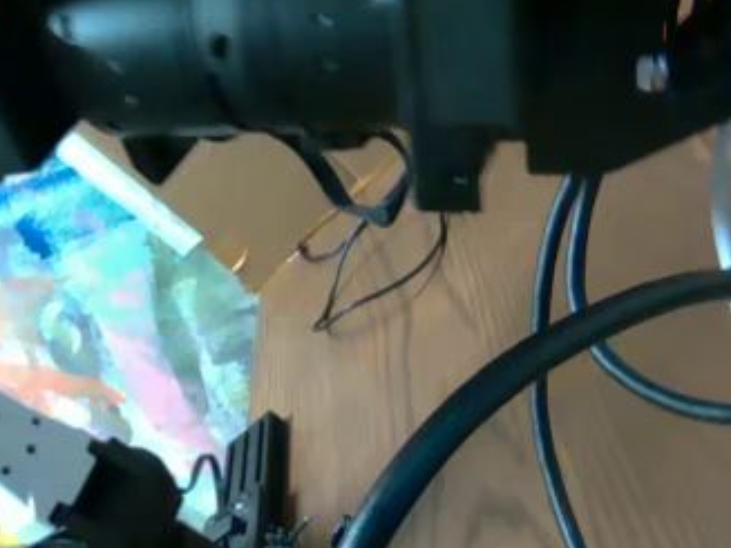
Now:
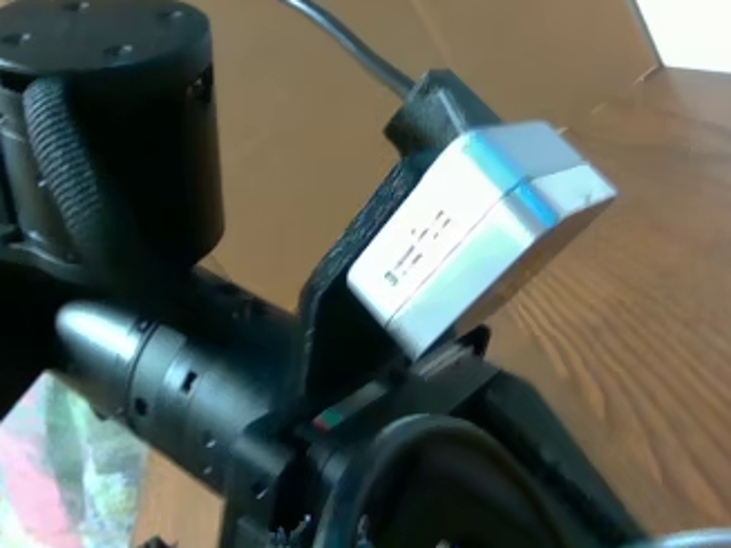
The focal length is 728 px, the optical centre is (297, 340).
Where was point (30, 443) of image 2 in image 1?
[144, 343]
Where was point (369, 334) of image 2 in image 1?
moved
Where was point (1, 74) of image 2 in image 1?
moved
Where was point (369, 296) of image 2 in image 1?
out of view
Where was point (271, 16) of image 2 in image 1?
out of view
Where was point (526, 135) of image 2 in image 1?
out of view
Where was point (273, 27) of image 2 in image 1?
out of view
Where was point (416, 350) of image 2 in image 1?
out of view
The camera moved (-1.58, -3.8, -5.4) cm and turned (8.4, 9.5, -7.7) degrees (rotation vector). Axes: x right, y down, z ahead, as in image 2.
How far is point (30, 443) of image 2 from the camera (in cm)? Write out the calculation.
Same point in image 1: (144, 343)
Lens distortion: small
Without the rotation = (144, 343) rotated by (-8.4, -9.5, 7.7) degrees = (4, 423)
Parallax in x = 4 - 30 = -26 px
Pixels from centre = 4 - 297 = -293 px
Depth = (focal length × move right - pixels from centre × move ahead) / parallax = (728 × (-1.58) - (-293) × (-5.4)) / (-26) = (-1150.24 - 1582.2) / (-26) = -2732.44 / (-26) = 105.1 cm
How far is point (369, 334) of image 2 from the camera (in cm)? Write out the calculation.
Same point in image 1: it moved, so can't triangulate
Depth by eye ≈ 15.9 cm
